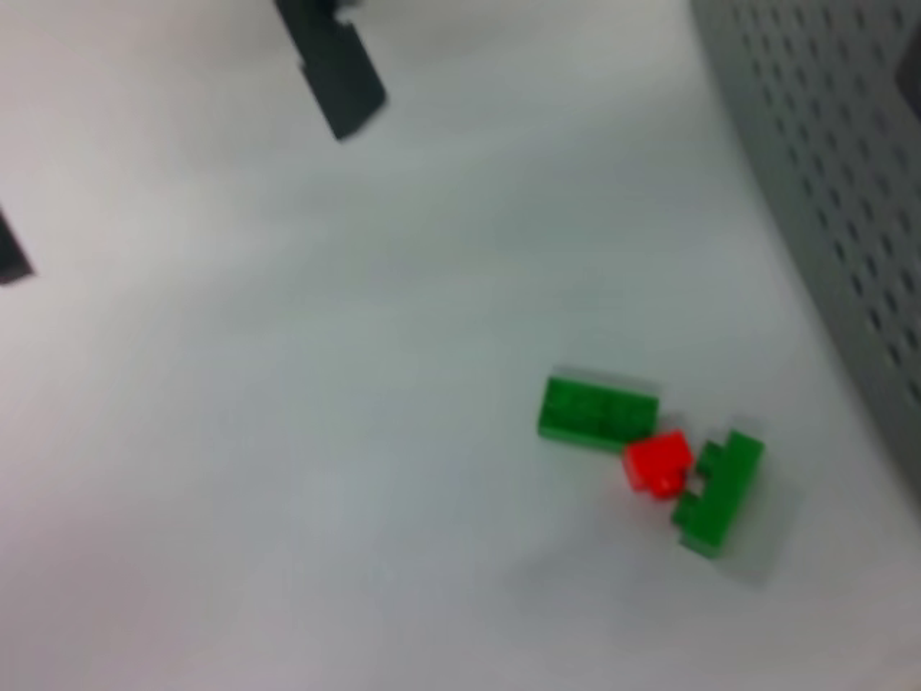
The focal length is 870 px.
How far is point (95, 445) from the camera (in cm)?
26.1
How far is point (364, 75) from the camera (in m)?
0.188
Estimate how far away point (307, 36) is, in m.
0.182
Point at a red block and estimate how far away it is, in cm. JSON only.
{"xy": [656, 464], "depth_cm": 23.2}
